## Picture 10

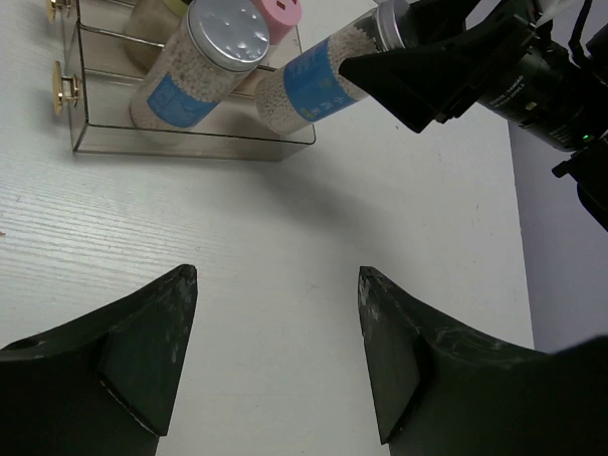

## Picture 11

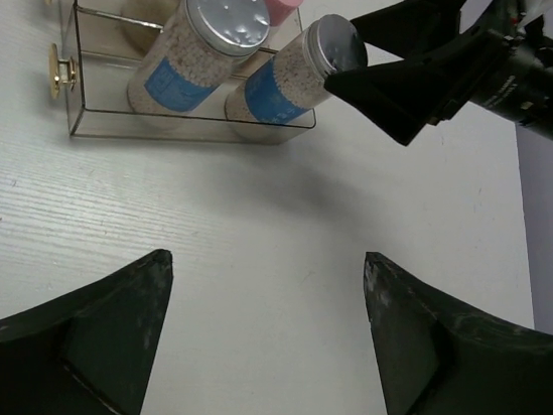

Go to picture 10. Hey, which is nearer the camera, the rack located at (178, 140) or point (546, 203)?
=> the rack located at (178, 140)
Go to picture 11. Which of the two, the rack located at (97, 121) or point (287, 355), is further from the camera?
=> point (287, 355)
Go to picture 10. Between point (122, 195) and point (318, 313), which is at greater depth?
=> point (318, 313)
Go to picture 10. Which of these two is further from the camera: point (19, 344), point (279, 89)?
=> point (279, 89)
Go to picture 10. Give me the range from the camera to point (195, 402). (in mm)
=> 347 millimetres
